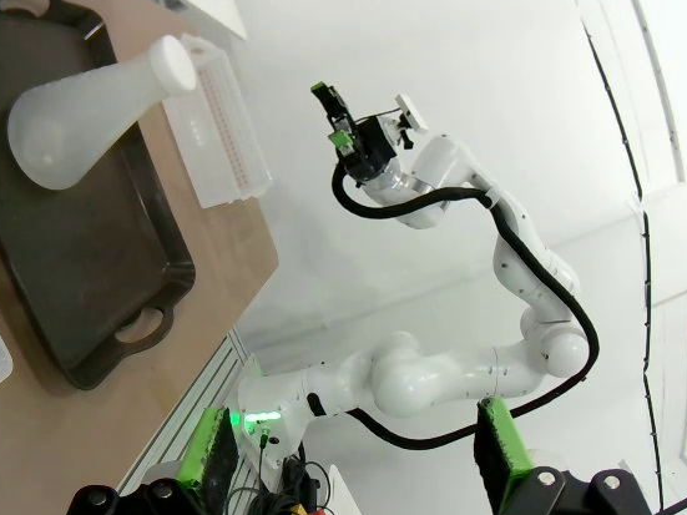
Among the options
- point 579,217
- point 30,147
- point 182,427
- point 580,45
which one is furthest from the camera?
point 579,217

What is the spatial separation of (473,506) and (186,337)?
2.107m

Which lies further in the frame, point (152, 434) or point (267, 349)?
point (267, 349)

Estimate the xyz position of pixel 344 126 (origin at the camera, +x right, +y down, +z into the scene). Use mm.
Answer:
(2, -202, 679)

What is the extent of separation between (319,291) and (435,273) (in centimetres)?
47.2

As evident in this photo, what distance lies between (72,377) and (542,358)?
0.809 m

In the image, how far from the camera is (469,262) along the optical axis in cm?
174.7

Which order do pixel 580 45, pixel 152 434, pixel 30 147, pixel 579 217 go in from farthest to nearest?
pixel 579 217 → pixel 580 45 → pixel 152 434 → pixel 30 147

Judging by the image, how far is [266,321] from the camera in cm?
188.5

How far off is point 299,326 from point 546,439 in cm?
131.2

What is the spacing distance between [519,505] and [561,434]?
2239mm

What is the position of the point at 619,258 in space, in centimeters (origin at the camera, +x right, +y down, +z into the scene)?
(113.2, -0.4, 162.9)

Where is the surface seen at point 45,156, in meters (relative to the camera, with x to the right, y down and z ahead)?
(-0.255, -0.089, 0.324)

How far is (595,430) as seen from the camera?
1881 millimetres

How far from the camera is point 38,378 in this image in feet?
0.974

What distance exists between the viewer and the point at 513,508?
0.082 metres

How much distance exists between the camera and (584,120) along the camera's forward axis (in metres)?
1.496

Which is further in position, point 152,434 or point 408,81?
point 408,81

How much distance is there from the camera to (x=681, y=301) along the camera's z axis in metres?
1.641

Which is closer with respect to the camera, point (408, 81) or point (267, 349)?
point (408, 81)

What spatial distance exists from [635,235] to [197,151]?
66.50 inches

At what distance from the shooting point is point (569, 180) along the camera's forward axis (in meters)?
1.574

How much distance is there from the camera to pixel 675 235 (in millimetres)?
1561
